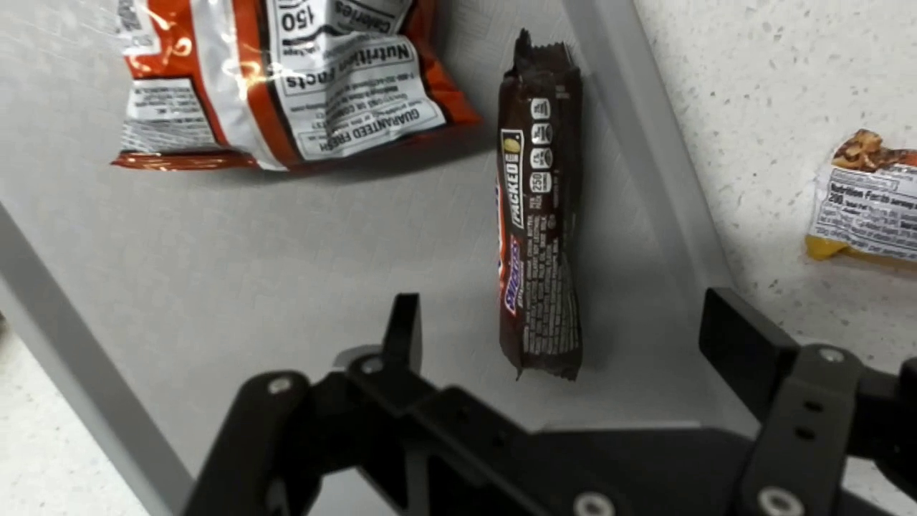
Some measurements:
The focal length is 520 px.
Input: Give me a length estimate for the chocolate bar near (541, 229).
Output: 12.8cm
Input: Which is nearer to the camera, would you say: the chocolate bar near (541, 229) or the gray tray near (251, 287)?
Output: the chocolate bar
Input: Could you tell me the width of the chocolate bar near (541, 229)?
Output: 3.2cm
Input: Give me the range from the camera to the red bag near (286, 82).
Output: 16.2cm
